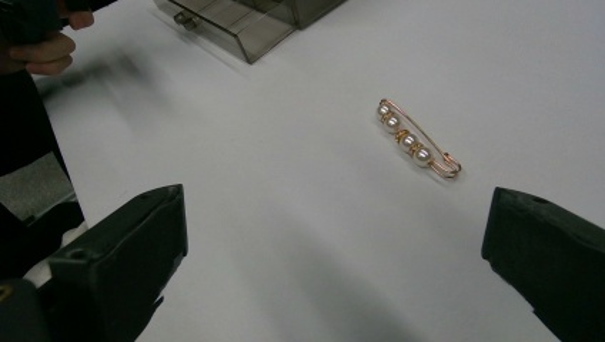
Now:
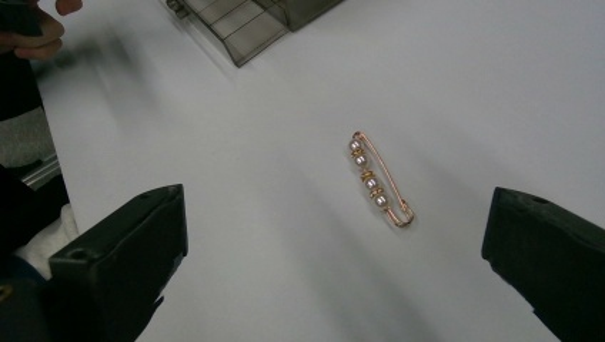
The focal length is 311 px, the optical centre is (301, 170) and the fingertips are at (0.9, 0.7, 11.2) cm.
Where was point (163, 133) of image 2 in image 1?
[177, 129]
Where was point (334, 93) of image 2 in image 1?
[352, 72]
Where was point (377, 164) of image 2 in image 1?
[409, 125]
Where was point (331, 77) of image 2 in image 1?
[346, 60]
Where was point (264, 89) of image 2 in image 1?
[279, 78]
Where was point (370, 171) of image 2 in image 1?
[405, 130]
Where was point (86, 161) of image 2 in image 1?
[97, 165]
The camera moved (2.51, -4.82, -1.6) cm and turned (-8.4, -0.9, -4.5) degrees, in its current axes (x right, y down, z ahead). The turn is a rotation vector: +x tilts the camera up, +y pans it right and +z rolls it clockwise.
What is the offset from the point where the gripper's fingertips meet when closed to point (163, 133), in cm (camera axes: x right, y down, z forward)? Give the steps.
In image 1: (177, 129)
Lens distortion: small
With the camera's turn undone = (177, 129) rotated by (8.4, 0.9, 4.5) degrees = (184, 72)
Disparity in y = 72 - 133 = -61 px
Pixels from centre = 72 - 170 = -98 px
Depth = (focal length * move down - pixels from centre * move ahead) / disparity = (311 * (-4.82) - (-98) * (-1.6)) / (-61) = (-1499.02 - 156.8) / (-61) = -1655.82 / (-61) = 27.1 cm
Right of the camera = (x - centre x) * depth / focal length = (163 - 301) * 27.1 / 311 = -12.0 cm
Down from the camera = (y - centre y) * depth / focal length = (133 - 170) * 27.1 / 311 = -3.2 cm
From the fingertips = (right, down, depth) - fingertips = (-12.0, -3.2, 27.1) - (0.9, 0.7, 11.2) = (-12.9, -3.9, 15.9) cm
Between the fingers? no
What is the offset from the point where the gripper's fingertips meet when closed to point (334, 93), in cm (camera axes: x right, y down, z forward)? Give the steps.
In image 1: (352, 72)
Lens distortion: small
With the camera's turn undone = (352, 72) rotated by (8.4, 0.9, 4.5) degrees = (370, 24)
Disparity in y = 24 - 93 = -69 px
Pixels from centre = 24 - 170 = -146 px
Depth = (focal length * move down - pixels from centre * move ahead) / disparity = (311 * (-4.82) - (-146) * (-1.6)) / (-69) = (-1499.02 - 233.6) / (-69) = -1732.62 / (-69) = 25.1 cm
Right of the camera = (x - centre x) * depth / focal length = (334 - 301) * 25.1 / 311 = 2.7 cm
Down from the camera = (y - centre y) * depth / focal length = (93 - 170) * 25.1 / 311 = -6.2 cm
From the fingertips = (right, down, depth) - fingertips = (2.7, -6.2, 25.1) - (0.9, 0.7, 11.2) = (1.8, -6.9, 13.9) cm
Between the fingers? no
